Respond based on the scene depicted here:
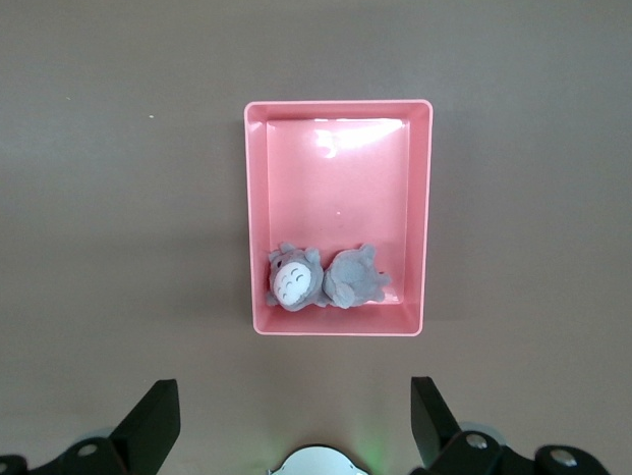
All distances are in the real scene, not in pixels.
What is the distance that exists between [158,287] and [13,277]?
0.832 feet

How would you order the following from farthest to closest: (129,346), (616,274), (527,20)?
(129,346), (616,274), (527,20)

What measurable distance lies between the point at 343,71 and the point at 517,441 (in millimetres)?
694

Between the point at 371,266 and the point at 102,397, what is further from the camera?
the point at 102,397

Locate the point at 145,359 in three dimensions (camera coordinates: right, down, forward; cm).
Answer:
(-30.1, 21.4, 69.1)

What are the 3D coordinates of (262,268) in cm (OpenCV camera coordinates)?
(-8.1, 4.7, 59.5)

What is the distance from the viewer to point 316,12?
0.569m

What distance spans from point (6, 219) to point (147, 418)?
0.710 metres

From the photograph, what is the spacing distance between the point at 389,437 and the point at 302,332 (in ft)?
0.984

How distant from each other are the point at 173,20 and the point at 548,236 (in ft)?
2.161

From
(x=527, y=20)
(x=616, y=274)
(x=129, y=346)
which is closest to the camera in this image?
(x=527, y=20)

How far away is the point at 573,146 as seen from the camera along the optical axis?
0.583 meters

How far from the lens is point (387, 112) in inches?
21.85

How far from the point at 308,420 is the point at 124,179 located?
0.516 metres

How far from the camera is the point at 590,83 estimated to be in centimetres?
56.5

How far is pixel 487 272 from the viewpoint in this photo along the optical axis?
0.629 m

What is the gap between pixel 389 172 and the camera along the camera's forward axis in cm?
60.8

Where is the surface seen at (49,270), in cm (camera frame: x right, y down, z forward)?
(-45.4, 5.6, 66.9)

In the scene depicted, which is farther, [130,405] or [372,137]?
[130,405]

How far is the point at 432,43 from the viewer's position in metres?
0.567

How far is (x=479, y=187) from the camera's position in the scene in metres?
0.603

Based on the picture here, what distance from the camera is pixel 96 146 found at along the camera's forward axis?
0.624 m
